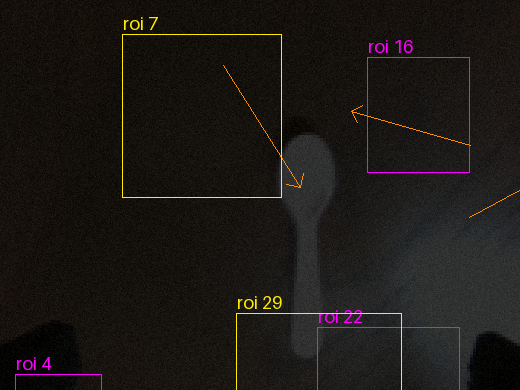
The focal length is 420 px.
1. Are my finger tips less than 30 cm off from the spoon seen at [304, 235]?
yes
